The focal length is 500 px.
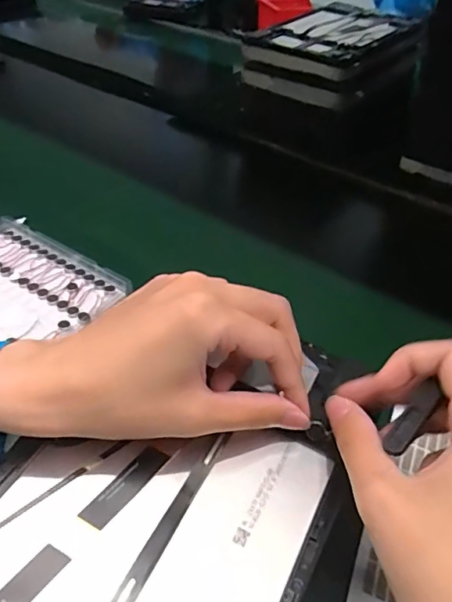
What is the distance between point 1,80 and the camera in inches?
34.48

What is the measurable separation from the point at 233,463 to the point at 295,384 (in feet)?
0.194

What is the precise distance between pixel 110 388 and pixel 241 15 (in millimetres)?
1004

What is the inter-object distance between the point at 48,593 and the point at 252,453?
116 millimetres

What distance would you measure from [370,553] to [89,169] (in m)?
0.486

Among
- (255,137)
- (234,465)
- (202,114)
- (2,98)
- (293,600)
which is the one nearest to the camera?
(293,600)

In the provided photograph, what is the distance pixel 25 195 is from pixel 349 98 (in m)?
0.403

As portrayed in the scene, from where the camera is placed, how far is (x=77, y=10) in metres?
1.387

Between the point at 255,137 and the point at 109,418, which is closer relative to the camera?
the point at 109,418

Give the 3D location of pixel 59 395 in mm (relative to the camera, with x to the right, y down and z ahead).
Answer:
(-76, 43, 229)

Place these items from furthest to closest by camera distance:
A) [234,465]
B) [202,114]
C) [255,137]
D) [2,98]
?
[2,98], [202,114], [255,137], [234,465]

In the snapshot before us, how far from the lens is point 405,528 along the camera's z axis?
0.621 feet

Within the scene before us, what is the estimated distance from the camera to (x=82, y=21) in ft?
4.761

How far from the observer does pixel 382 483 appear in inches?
7.95

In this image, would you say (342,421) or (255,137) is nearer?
(342,421)

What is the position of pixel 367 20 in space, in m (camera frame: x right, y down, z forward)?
(0.204, -0.405, 0.717)

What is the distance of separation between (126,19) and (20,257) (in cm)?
96.5

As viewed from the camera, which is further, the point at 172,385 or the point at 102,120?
the point at 102,120

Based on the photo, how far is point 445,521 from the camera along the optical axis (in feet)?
0.608

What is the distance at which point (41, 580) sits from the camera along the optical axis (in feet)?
0.698

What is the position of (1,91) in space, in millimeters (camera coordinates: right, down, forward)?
(-391, -365, 860)

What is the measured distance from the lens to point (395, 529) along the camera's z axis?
191mm

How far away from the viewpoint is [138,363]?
0.224 meters
